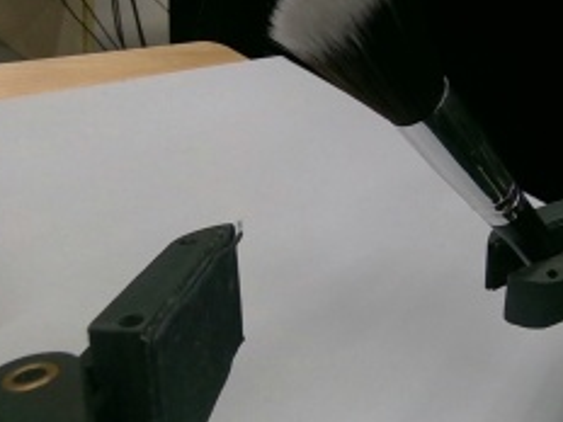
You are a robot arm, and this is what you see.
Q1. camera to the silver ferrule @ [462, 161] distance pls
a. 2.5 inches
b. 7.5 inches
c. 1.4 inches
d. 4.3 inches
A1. d

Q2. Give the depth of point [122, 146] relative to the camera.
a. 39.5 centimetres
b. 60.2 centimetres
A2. a

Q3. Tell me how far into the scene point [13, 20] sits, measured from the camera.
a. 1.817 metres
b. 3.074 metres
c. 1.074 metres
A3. a

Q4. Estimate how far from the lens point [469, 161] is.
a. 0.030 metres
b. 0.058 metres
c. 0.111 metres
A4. c

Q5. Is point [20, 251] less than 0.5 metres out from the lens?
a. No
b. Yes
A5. b

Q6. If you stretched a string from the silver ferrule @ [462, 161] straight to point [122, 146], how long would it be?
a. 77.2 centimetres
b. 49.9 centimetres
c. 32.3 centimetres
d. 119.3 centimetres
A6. c

